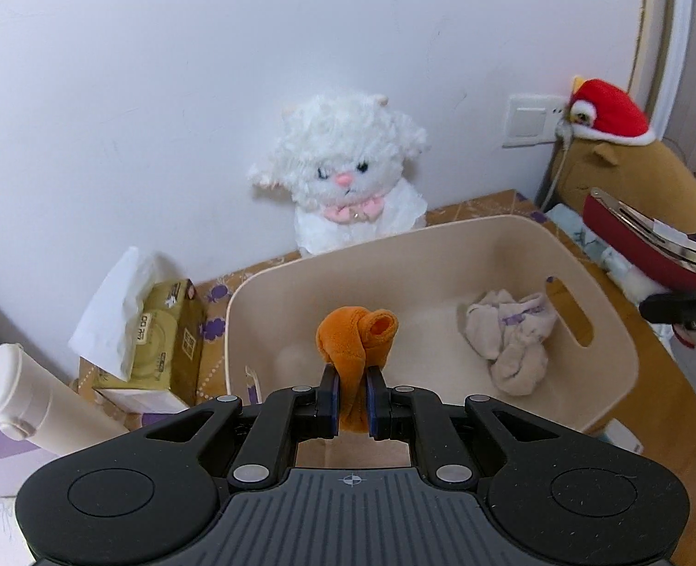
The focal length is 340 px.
Operator: How far back from the lens is the white plush lamb at <350, 174>?
A) 281mm B) 128mm
Robot: A
Operator: which is nearer, the beige bin at <612, 358> or the surface at <67, 249>
A) the surface at <67, 249> B) the beige bin at <612, 358>
Robot: B
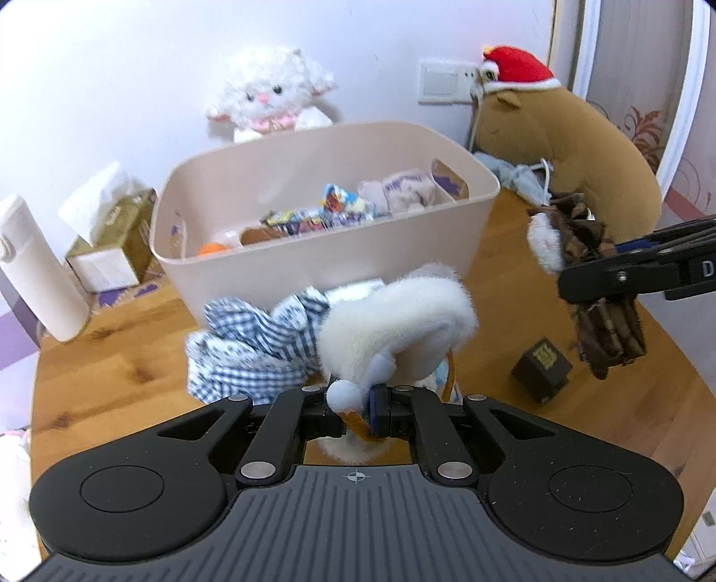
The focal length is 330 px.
Operator: How far back from the lens is the blue checked cloth at <257, 344>?
A) 430mm B) 111mm C) 218mm D) 849mm
Robot: C
Operator: which is nearer, the beige bin at <322, 250> or the red hat at <521, 66>
A) the beige bin B) the red hat
Robot: A
